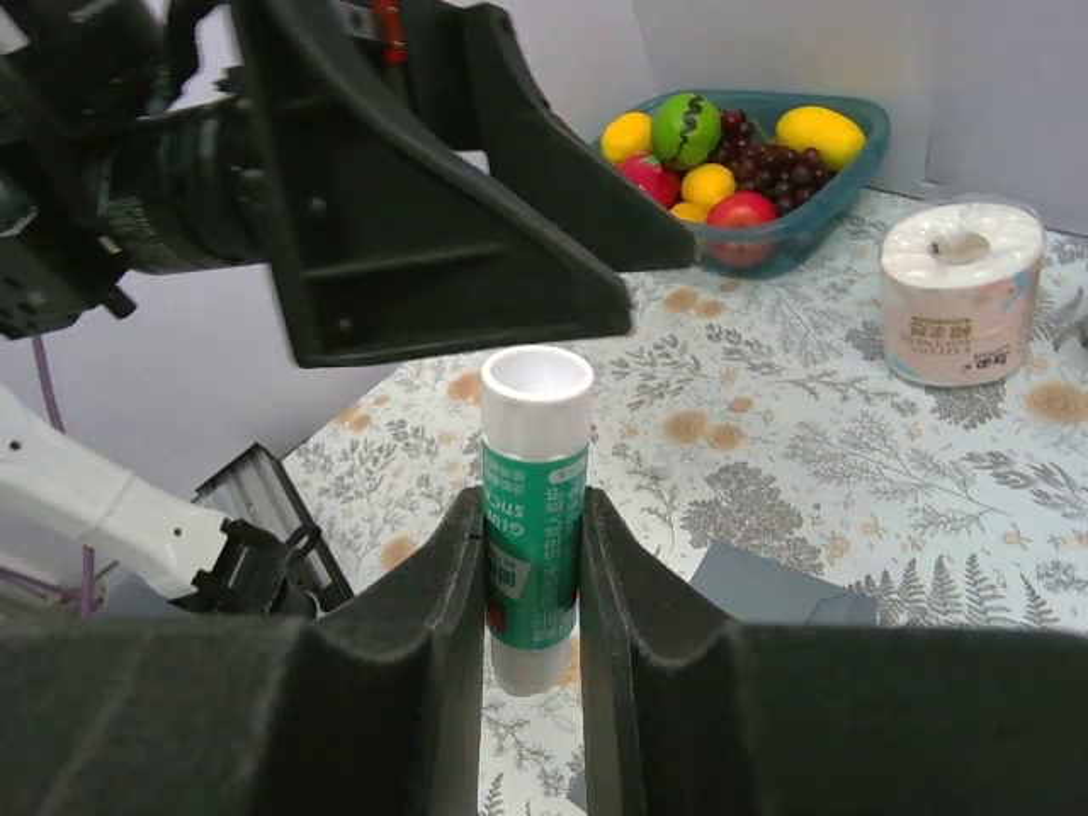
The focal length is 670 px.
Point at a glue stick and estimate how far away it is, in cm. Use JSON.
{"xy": [538, 386], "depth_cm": 11.1}
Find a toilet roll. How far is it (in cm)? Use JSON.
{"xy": [961, 264], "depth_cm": 48.2}
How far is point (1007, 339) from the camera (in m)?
0.50
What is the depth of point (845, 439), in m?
0.55
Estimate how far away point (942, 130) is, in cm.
66.6
